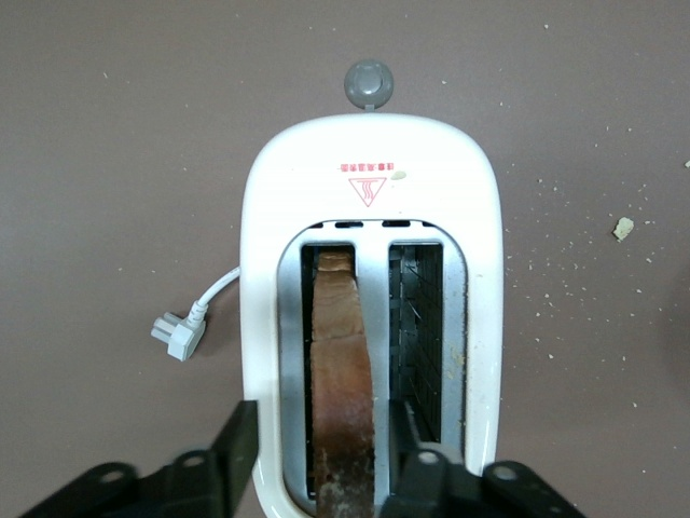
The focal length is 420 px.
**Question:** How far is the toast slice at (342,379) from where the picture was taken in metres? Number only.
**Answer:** 0.131

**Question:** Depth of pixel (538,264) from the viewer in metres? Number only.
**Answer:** 0.357

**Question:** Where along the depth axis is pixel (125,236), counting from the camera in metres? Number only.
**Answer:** 0.355

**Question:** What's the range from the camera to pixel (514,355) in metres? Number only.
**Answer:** 0.365

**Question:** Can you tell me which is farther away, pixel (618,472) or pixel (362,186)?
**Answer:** pixel (618,472)

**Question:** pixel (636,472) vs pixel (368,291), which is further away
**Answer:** pixel (636,472)

